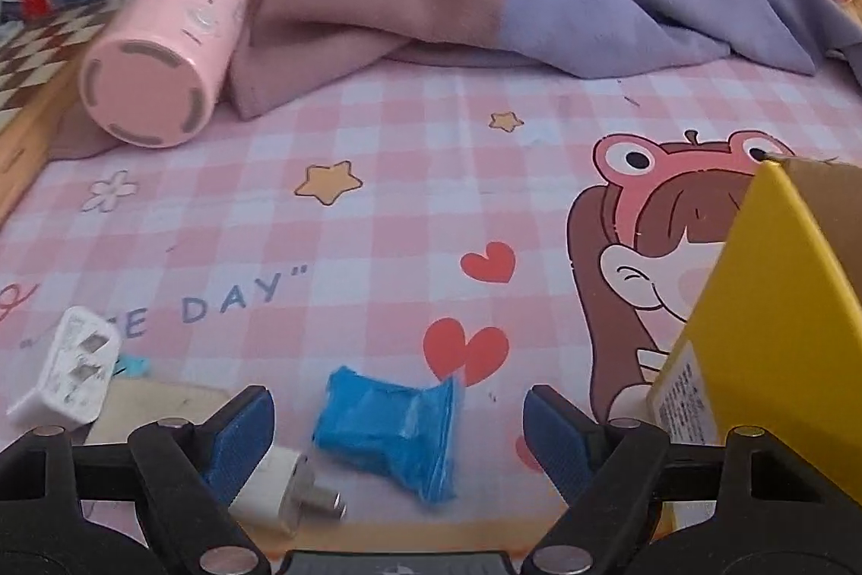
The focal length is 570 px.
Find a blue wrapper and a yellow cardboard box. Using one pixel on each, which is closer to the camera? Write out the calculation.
Blue wrapper: at (385, 428), depth ~ 18.3 cm
Yellow cardboard box: at (854, 322), depth ~ 8.2 cm
Compare the depths: 8.2 < 18.3
Answer: yellow cardboard box
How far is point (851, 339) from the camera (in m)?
0.08
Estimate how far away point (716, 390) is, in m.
0.14
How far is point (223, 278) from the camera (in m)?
0.26
